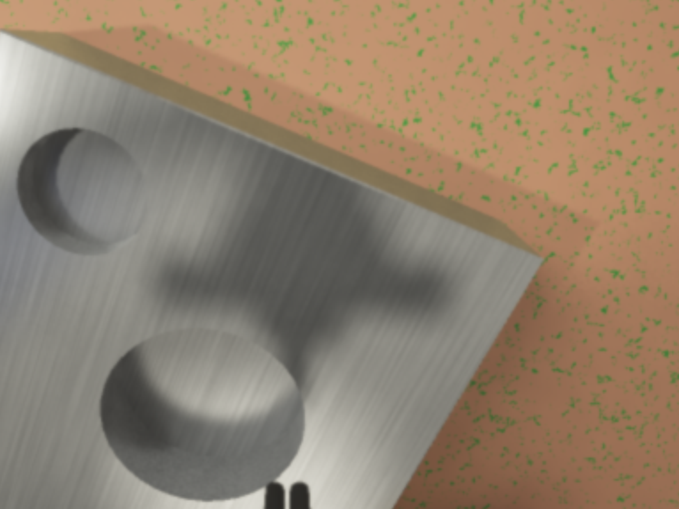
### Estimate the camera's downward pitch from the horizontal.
around 70°

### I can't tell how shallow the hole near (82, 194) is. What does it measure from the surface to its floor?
around 0.8 centimeters

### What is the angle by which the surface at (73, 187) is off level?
around 0°

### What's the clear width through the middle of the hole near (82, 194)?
around 2.8 centimeters

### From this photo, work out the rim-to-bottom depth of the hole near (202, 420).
around 1.8 centimeters

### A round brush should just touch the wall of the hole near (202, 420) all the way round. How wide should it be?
around 5.1 centimeters

